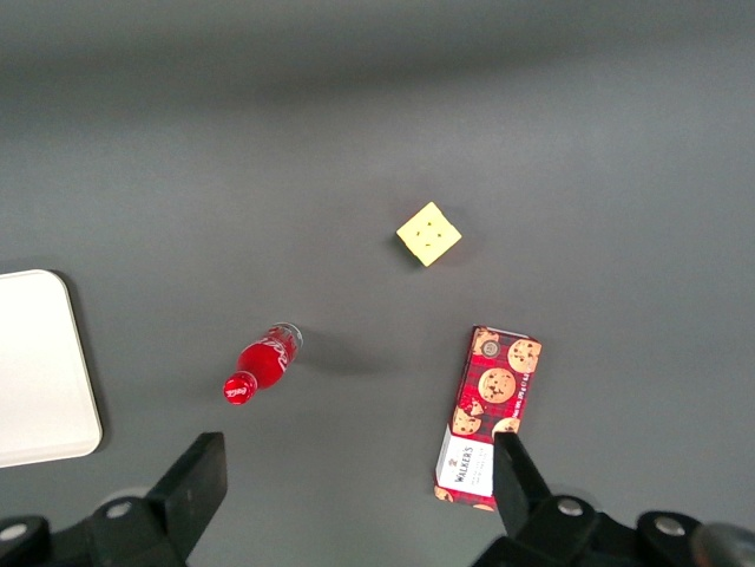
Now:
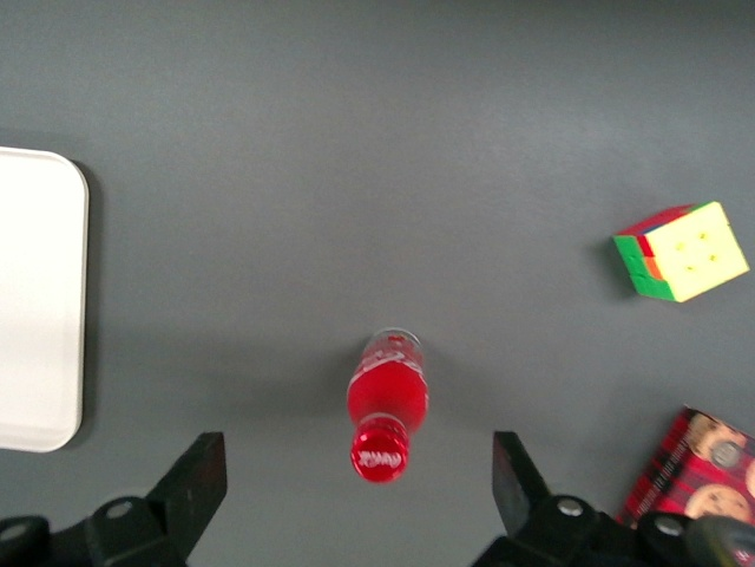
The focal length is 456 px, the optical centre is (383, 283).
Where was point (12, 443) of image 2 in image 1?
[62, 455]
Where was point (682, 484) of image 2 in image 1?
[472, 374]
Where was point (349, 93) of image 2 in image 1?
[209, 185]
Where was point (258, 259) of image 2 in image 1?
[183, 301]
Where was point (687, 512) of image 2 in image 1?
[479, 390]
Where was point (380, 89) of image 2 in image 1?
[227, 177]
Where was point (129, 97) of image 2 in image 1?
[74, 222]
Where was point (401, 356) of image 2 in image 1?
[266, 339]
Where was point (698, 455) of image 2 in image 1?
[475, 353]
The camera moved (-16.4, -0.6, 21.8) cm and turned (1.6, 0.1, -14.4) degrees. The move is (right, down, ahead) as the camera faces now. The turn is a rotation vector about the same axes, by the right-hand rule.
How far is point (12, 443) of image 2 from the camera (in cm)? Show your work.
In image 1: (62, 455)
Lens distortion: small
Corrected for the turn = (62, 455) rotated by (-1.6, -0.1, 14.4) degrees = (23, 383)
Parallax in y = 383 − 443 = -60 px
Pixels from centre = 383 − 283 = 100 px
Depth = (focal length × move down − pixels from centre × move ahead) / parallax = (456 × (-0.6) − 100 × 21.8) / (-60) = (-273.6 − 2180) / (-60) = -2453.6 / (-60) = 40.9 cm
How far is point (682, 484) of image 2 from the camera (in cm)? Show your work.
In image 1: (472, 374)
Lens distortion: small
Corrected for the turn = (472, 374) rotated by (-1.6, -0.1, 14.4) degrees = (445, 407)
Parallax in x = 445 − 682 = -237 px
Pixels from centre = 445 − 383 = 62 px
Depth = (focal length × move right − pixels from centre × move ahead) / parallax = (456 × (-16.4) − 62 × 21.8) / (-237) = (-7478.4 − 1351.6) / (-237) = -8830 / (-237) = 37.3 cm
